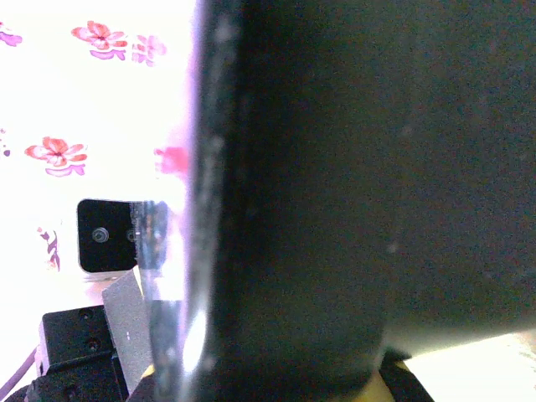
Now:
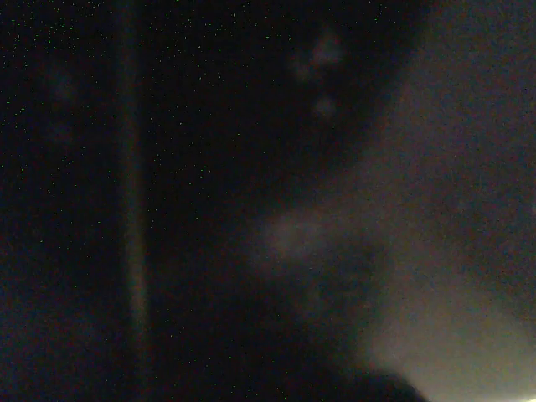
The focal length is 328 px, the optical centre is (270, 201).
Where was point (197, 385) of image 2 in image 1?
on the gripper
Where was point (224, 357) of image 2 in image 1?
on the gripper
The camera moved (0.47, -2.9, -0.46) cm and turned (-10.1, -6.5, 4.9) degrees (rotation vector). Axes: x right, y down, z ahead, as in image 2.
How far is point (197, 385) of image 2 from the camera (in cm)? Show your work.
Match in image 1: it moves with the camera, so can't triangulate
Depth by eye ≈ 3.1 cm
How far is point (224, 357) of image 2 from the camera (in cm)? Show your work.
Match in image 1: it moves with the camera, so can't triangulate
Depth by eye ≈ 3.0 cm
